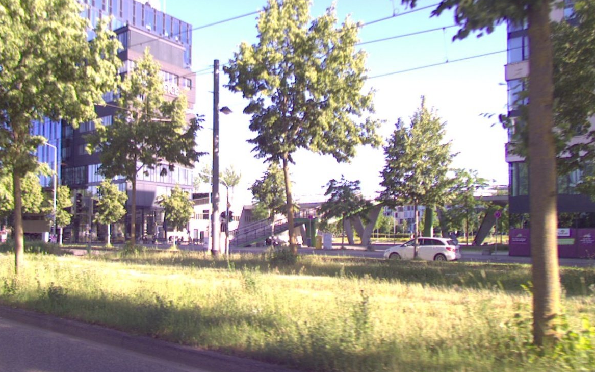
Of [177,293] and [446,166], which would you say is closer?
[177,293]

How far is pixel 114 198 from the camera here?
43.7 meters

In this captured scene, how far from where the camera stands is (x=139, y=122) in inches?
943

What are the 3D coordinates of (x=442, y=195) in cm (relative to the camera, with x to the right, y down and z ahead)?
(797, 56, 2969)

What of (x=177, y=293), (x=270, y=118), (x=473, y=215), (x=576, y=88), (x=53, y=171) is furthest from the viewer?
(x=473, y=215)

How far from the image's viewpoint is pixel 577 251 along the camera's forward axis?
3702cm

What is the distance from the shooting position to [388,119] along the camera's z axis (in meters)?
20.8

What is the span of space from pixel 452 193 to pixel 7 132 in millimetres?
23573

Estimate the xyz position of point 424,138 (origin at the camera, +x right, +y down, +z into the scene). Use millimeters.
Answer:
(6610, -2415, 28143)

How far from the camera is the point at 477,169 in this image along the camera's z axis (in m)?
59.3

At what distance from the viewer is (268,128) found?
23276mm

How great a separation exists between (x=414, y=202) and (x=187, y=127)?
14.2 metres

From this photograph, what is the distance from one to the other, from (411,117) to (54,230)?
35803mm

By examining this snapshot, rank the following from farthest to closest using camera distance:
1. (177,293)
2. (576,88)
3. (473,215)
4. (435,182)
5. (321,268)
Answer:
(473,215)
(435,182)
(321,268)
(576,88)
(177,293)

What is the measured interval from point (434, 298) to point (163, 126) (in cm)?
1698

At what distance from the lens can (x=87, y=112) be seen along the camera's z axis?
9.98 meters

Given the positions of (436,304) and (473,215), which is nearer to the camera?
(436,304)

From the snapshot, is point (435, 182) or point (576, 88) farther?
point (435, 182)

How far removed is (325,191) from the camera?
5282 cm

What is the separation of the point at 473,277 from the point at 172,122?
1502cm

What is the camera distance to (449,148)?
30.1 m

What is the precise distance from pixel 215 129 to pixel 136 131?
13.9 feet

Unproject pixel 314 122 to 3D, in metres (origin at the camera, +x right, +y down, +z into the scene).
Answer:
(0.67, -2.54, 21.46)
